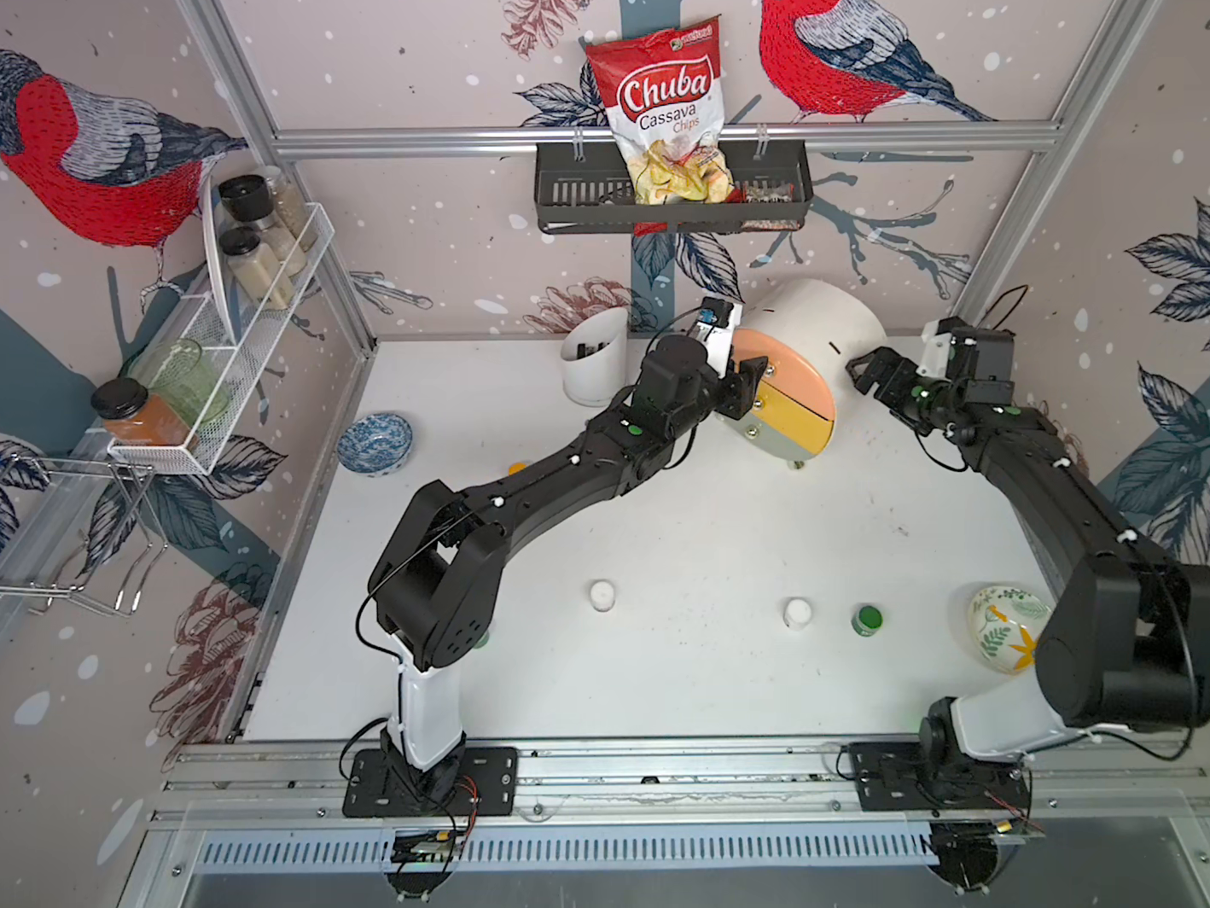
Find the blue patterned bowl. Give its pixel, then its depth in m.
(375, 444), 1.048 m
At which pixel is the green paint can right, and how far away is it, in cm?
(868, 621), 83.9 cm
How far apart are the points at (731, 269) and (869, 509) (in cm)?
49.8
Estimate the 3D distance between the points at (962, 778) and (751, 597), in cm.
31.1
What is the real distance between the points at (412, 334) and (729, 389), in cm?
75.9
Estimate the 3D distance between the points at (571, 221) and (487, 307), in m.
0.37
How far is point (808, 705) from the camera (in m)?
0.80
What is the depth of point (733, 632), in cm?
86.0
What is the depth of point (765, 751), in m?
0.78
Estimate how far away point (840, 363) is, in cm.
87.8
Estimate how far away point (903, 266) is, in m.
1.19
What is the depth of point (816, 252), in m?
1.16
